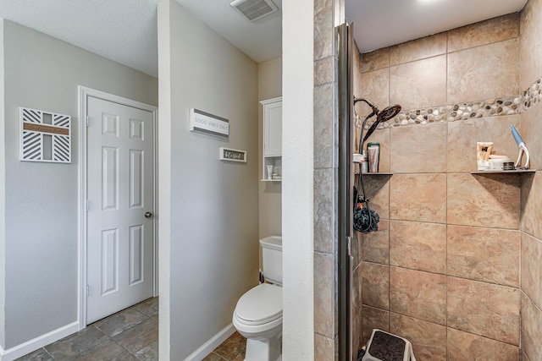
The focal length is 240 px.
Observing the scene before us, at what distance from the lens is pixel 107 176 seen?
7.53 ft

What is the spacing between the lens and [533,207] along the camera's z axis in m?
1.24

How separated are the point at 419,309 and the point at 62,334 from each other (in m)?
2.73

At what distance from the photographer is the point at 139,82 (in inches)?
101

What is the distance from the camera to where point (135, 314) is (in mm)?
2320

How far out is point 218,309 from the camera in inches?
76.5

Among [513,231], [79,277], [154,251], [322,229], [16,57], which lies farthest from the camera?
[154,251]

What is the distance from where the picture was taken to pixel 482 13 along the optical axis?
140 cm

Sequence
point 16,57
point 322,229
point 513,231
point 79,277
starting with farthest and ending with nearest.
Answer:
point 79,277 → point 16,57 → point 513,231 → point 322,229

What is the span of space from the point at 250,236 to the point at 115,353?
131cm

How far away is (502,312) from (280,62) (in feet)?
8.01

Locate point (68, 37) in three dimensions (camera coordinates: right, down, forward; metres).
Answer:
(-1.63, -1.15, 1.96)

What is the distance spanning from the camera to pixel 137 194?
2.52m

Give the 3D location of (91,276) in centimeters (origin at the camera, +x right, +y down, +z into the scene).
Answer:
(-159, 86, 218)

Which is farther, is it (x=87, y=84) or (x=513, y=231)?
(x=87, y=84)

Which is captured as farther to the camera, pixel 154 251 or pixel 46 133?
pixel 154 251

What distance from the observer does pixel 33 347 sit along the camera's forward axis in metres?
1.83

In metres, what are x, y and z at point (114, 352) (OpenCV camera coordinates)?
(-1.16, 1.28, 1.82)

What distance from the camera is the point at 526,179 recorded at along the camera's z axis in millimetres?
1311

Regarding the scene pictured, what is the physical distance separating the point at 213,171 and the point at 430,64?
1681 millimetres

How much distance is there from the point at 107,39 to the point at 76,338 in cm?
243

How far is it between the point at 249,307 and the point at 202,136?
123 cm

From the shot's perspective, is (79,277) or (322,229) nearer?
(322,229)
